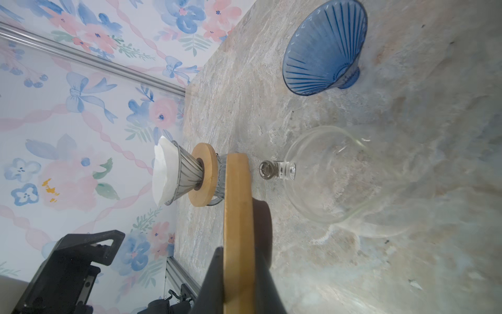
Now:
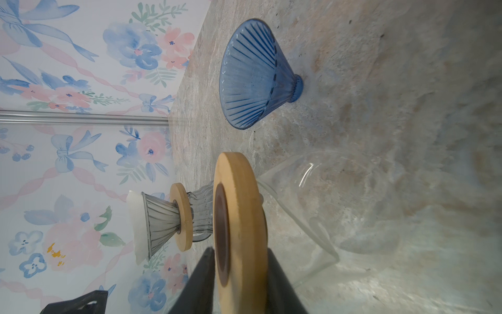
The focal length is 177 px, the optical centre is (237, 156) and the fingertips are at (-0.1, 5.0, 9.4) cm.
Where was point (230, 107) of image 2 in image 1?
[292, 77]
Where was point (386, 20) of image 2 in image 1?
[459, 30]
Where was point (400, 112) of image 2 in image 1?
[453, 108]
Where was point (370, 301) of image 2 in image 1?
[383, 266]
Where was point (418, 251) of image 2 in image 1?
[441, 224]
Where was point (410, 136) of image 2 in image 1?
[457, 129]
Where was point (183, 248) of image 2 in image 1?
[201, 203]
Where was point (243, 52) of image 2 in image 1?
[324, 26]
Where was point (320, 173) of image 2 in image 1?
[356, 155]
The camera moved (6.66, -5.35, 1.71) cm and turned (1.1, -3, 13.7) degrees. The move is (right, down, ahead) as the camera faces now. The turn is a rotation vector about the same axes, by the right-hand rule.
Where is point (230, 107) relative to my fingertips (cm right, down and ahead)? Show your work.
Same point in image 1: (292, 77)
Lens distortion: small
With the camera's turn undone = (292, 77) rotated by (-1.1, 3, -13.7) degrees = (282, 68)
Parallax in x = 282 − 230 = 52 px
Pixels from centre = 282 − 237 = 45 px
Depth = (focal length × move right − pixels from centre × move ahead) / parallax = (177 × 6.66 − 45 × 1.71) / 52 = (1178.82 − 76.95) / 52 = 1101.87 / 52 = 21.2 cm
Right of the camera ≈ -0.8 cm
Down from the camera ≈ -5.5 cm
From the fingertips = (right, down, depth) − fingertips = (-0.8, -5.5, 21.2) − (-0.1, 5.0, 9.4) = (-0.7, -10.5, 11.8) cm
If I closed now, would that point be between the fingertips? no
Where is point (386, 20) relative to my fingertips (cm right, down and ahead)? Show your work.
Same point in image 1: (459, 30)
Lens distortion: small
With the camera's turn undone = (459, 30) rotated by (-1.1, 3, -13.7) degrees = (442, -25)
Parallax in x = 442 − 386 = 56 px
Pixels from centre = 442 − 237 = 205 px
Depth = (focal length × move right − pixels from centre × move ahead) / parallax = (177 × 6.66 − 205 × 1.71) / 56 = (1178.82 − 350.55) / 56 = 828.27 / 56 = 14.8 cm
Right of the camera ≈ 12.6 cm
Down from the camera ≈ -10.7 cm
From the fingertips = (right, down, depth) − fingertips = (12.6, -10.7, 14.8) − (-0.1, 5.0, 9.4) = (12.7, -15.7, 5.4) cm
If I closed now, would that point be between the fingertips? no
